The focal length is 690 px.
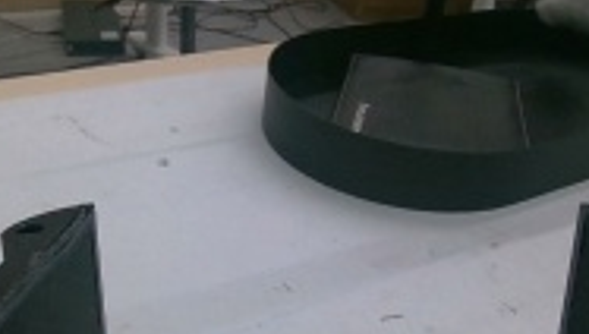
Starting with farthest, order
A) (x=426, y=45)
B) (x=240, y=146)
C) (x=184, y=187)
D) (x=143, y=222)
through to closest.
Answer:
1. (x=426, y=45)
2. (x=240, y=146)
3. (x=184, y=187)
4. (x=143, y=222)

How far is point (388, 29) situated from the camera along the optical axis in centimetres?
43.7

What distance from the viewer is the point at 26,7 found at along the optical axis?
239.4 centimetres

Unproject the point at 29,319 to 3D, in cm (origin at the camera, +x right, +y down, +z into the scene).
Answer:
(-3.2, 1.8, 7.9)

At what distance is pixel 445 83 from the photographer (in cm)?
39.3

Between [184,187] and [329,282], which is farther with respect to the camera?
[184,187]

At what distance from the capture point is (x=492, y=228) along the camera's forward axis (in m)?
0.300

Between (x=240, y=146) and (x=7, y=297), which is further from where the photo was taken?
(x=240, y=146)

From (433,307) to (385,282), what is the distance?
0.80 inches

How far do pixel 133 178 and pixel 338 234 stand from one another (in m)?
0.096

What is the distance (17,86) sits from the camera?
378 millimetres

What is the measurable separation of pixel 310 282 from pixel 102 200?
3.84 inches

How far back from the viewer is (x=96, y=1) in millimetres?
2323

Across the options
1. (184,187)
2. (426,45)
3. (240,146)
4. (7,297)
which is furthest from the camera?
(426,45)

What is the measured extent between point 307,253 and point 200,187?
64 mm

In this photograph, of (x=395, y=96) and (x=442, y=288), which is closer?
(x=442, y=288)

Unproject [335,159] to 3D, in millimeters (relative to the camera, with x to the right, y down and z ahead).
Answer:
(18, -3, 307)

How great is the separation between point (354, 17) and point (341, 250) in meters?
2.550

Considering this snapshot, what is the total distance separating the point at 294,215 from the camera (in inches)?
11.49

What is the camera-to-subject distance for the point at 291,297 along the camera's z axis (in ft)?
0.799

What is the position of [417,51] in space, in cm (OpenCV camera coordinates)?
(7.8, -7.3, 45.3)

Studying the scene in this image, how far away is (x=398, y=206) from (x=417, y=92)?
9.5cm

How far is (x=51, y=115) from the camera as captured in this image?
0.352 metres
